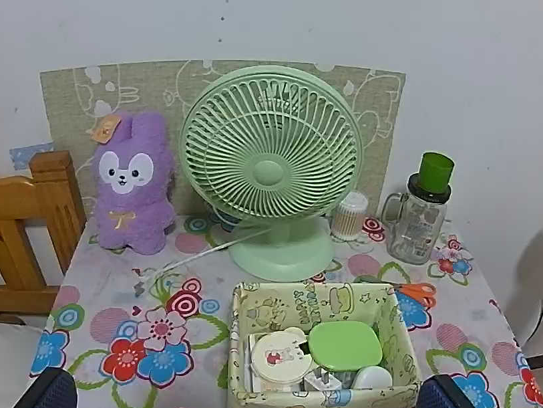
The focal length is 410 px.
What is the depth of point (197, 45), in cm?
55.6
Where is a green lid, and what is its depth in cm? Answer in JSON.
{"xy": [433, 176], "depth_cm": 55.9}
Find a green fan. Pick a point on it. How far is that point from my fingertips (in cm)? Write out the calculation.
Where the fingertips would meet: pixel (243, 360), depth ≈ 13.1 cm
Green fan: pixel (270, 140), depth ≈ 42.7 cm
Forward = object depth - fingertip depth = 42.7 - 13.1 = 29.6 cm
Right of the fingertips ≈ 2.9 cm
Down from the fingertips ≈ -15.5 cm
Straight-line distance = √(forward² + right² + down²) = √(29.6² + 2.9² + (-15.5)²) = 33.5 cm
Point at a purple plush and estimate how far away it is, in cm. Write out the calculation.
Pixel: (133, 164)
Edge pixels: (132, 116), (134, 250)
Span in pixels = √((134 - 132)² + (250 - 116)²) = 134 px
Real span ≈ 21.4 cm
Depth = focal length · real span / span in pixels = 410 · 21.4 / 134 = 65.5 cm
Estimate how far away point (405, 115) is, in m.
0.637
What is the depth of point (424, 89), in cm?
60.6
